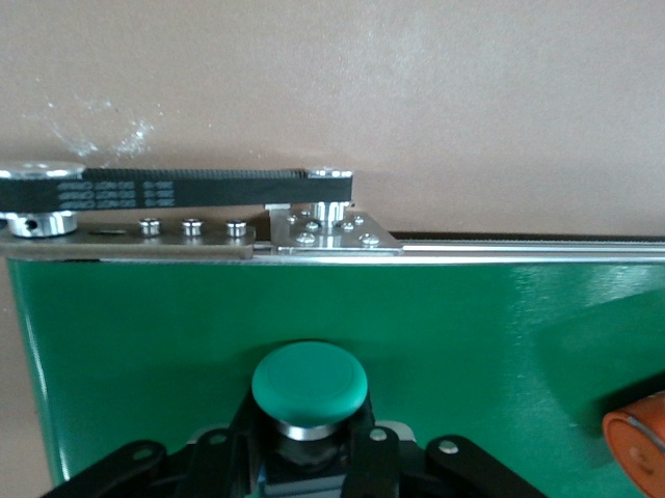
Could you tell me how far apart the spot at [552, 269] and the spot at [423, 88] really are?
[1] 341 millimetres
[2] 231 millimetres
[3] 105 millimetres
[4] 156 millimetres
[3]
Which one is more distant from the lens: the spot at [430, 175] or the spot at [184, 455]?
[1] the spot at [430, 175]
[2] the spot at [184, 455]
[1]
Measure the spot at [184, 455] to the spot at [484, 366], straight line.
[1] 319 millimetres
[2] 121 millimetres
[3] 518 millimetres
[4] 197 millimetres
[2]
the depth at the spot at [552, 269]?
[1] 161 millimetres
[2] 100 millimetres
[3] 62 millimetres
[1]
